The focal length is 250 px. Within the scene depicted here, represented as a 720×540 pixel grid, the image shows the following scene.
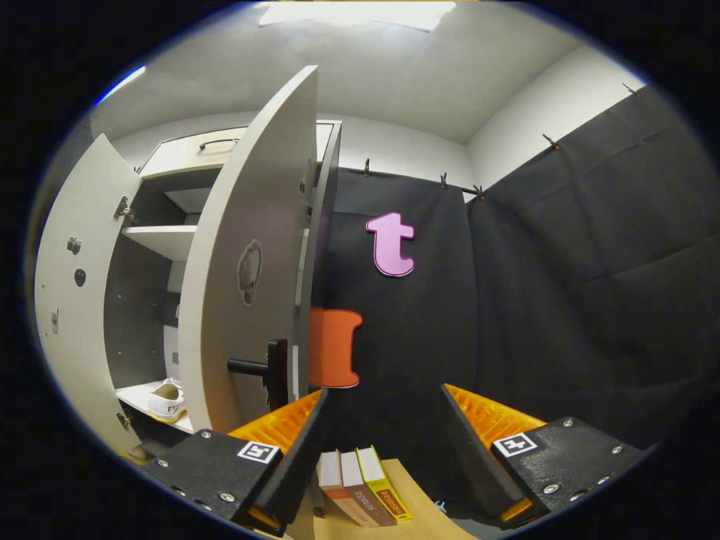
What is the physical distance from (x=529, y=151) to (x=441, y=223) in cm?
93.5

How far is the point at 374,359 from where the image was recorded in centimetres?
76.1

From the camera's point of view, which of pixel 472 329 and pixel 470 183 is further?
pixel 470 183

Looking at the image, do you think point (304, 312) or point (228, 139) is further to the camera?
point (228, 139)

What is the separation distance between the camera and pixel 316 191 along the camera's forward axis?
394 mm

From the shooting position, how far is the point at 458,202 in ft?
3.262

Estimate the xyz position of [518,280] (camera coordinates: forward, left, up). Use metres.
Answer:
(0.682, -0.537, -0.039)

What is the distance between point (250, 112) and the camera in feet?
5.002

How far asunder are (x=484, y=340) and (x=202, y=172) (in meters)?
1.044

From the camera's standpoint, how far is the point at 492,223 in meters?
0.874

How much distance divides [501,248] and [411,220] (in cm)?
38.9

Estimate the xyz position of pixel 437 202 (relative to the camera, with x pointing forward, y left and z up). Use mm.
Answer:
(1001, -346, 351)

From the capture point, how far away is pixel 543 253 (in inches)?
23.26

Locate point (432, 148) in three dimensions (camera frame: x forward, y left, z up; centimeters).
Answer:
(172.9, -59.5, 119.1)

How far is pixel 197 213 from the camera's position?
63.7cm

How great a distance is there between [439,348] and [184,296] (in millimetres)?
823

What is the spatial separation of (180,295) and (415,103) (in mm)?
2102

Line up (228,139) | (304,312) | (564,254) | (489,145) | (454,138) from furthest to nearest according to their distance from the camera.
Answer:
(454,138) → (489,145) → (564,254) → (228,139) → (304,312)

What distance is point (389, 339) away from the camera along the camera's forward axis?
785 millimetres

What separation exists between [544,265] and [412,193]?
65.1 cm

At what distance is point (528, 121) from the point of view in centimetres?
98.4

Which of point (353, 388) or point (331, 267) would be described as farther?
point (331, 267)

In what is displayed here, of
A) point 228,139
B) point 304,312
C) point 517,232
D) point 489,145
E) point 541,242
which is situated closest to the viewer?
point 304,312
